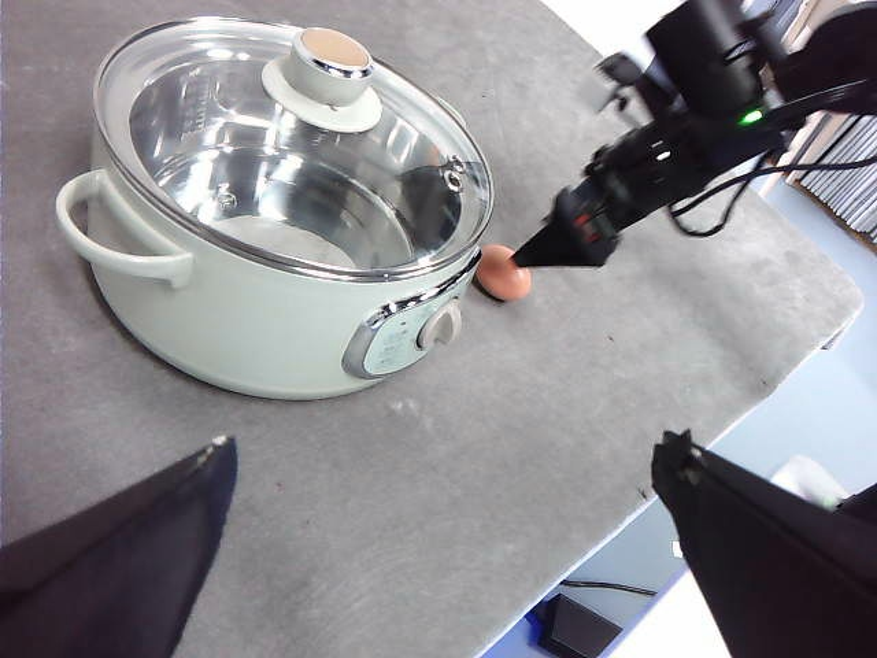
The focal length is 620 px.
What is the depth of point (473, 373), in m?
0.50
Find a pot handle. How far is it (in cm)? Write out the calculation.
Position in the image: (171, 267)
Edges: (63, 186), (160, 278)
Size in pixels = √((160 − 63)² + (278 − 186)²) = 134 px
True size ≈ 6.7 cm
Distance from the camera = focal length × true size ÷ size in pixels = 620 × 6.7 ÷ 134 = 31.0 cm
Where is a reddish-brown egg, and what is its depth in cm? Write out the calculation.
Position in the image: (507, 281)
Edges: (484, 288), (515, 262)
Size in pixels = √((515 − 484)² + (288 − 262)²) = 40 px
True size ≈ 3.5 cm
Distance from the camera = focal length × true size ÷ size in pixels = 620 × 3.5 ÷ 40 = 54.2 cm
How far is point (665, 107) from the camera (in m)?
0.42
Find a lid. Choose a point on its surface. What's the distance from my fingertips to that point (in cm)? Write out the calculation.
Where the fingertips would meet: pixel (447, 455), depth ≈ 13.3 cm
Lid: pixel (303, 113), depth ≈ 34.3 cm
Ahead = object depth − fingertip depth = 34.3 − 13.3 = 21.0 cm
Right of the fingertips ≈ -7.9 cm
Down from the fingertips ≈ -14.6 cm
Straight-line distance = √(ahead² + right² + down²) = √(21.0² + (-7.9)² + (-14.6)²) = 26.8 cm
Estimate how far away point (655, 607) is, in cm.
42.1
